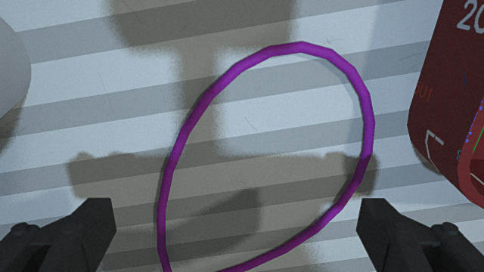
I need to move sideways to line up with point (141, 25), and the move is 0.042 m left.
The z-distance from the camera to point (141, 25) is 0.143 m.
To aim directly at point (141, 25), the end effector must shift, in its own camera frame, up.
